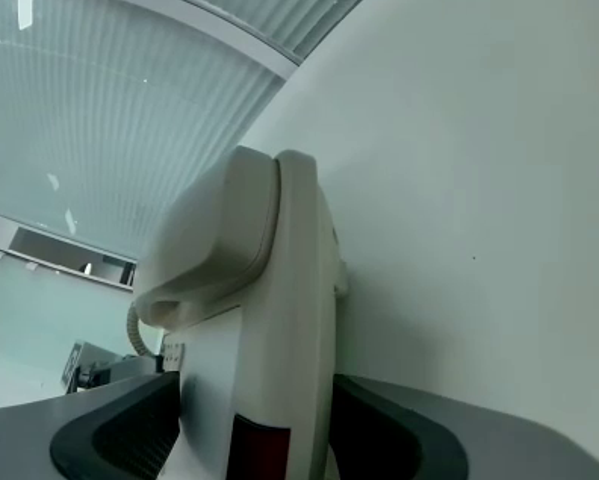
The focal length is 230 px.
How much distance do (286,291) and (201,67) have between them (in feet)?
1.474

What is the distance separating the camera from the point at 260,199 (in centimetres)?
6.9

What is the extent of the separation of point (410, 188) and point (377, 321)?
0.260 feet

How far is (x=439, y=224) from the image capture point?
116mm

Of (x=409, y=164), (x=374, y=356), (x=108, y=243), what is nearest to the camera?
(x=374, y=356)

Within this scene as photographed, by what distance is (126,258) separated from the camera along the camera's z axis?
88.5cm

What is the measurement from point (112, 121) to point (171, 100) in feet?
0.514

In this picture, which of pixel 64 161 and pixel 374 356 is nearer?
pixel 374 356

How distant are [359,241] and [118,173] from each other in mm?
652

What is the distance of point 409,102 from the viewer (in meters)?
0.147

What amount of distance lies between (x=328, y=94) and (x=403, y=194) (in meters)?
0.156

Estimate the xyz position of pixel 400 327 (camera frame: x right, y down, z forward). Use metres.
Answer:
(0.054, 0.044, 0.113)

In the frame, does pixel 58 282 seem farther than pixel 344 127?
Yes

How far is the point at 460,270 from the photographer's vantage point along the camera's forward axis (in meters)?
0.102

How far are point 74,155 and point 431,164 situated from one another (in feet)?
2.423

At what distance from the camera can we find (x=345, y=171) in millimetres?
181

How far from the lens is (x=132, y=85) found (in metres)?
0.323

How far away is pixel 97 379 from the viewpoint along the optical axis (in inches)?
5.62

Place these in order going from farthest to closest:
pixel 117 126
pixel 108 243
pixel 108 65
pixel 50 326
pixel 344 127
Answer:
pixel 50 326 → pixel 108 243 → pixel 117 126 → pixel 108 65 → pixel 344 127

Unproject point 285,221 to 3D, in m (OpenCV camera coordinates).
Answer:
(-0.004, -0.006, 0.069)

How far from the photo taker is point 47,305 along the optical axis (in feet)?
3.245

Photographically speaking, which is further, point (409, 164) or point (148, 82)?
point (148, 82)

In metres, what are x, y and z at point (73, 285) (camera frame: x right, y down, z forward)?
(-1.688, 0.321, 1.181)
